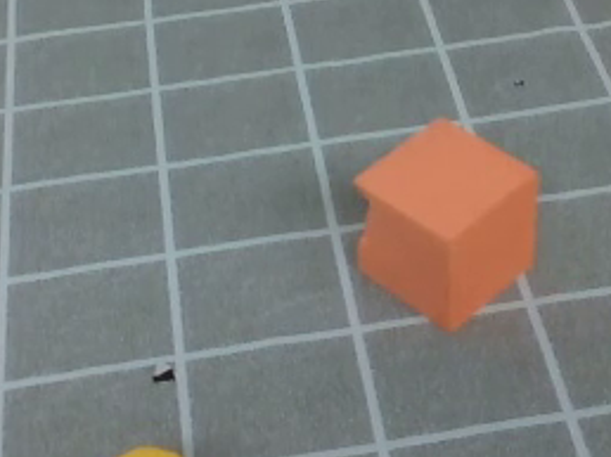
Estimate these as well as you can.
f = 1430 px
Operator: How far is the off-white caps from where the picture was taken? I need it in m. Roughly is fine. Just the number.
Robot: No off-white caps in this image.
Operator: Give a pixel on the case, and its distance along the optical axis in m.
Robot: No case visible.
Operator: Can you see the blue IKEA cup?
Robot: Nope.
